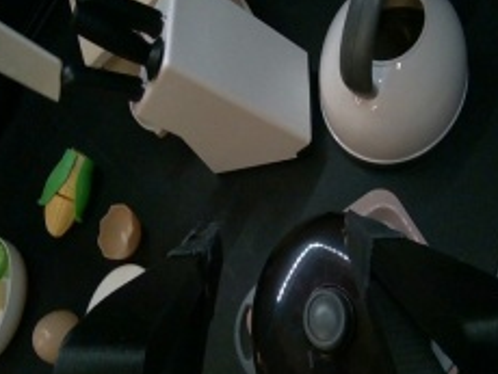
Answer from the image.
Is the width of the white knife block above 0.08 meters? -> Yes.
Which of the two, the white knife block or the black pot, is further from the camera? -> Probably the white knife block.
